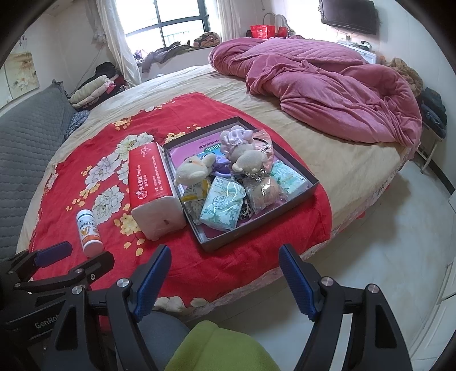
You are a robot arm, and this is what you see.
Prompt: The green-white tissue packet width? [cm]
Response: about 5.5 cm

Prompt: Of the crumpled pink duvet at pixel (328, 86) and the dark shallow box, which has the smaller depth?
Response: the dark shallow box

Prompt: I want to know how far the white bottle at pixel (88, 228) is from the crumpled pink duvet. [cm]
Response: about 72.1 cm

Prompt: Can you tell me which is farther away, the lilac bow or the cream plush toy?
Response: the lilac bow

